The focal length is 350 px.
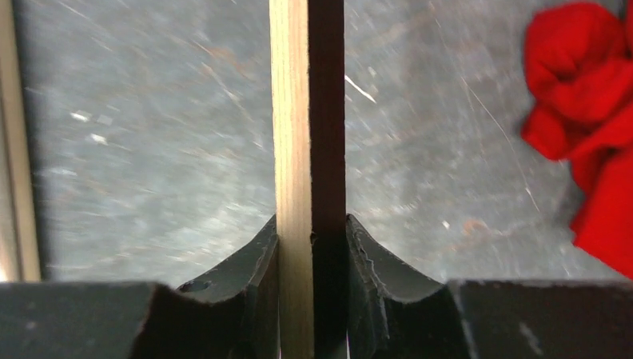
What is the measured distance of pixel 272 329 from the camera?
9.1 cm

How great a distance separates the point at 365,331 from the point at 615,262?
0.935ft

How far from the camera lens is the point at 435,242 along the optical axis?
0.964 ft

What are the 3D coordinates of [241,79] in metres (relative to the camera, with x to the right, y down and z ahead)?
(-0.063, -0.084, 0.290)

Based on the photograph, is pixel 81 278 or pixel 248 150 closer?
pixel 248 150

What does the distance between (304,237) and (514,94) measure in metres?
0.252

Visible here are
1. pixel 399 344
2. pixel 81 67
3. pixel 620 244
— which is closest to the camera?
pixel 399 344

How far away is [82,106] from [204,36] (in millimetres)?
125

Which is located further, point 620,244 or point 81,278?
point 81,278

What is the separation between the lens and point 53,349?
0.098 ft

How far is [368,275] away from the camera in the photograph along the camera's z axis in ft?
0.266

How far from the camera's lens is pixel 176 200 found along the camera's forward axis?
0.997 feet

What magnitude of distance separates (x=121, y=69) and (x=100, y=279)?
0.191 meters

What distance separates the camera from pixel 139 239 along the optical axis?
1.016 feet

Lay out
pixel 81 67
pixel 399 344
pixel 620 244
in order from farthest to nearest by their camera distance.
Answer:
1. pixel 81 67
2. pixel 620 244
3. pixel 399 344

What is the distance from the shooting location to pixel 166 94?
0.295 m

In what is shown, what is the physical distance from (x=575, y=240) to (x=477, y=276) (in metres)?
0.077

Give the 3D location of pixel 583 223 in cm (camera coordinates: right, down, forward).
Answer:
(20.3, 3.3, 25.9)

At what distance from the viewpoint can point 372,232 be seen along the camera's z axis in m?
0.296

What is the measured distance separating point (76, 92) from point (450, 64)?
1.047 ft

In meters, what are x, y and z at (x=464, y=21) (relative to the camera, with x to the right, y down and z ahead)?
(0.119, -0.126, 0.275)

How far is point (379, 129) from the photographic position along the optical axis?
0.288 m

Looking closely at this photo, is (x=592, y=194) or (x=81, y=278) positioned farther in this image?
(x=81, y=278)
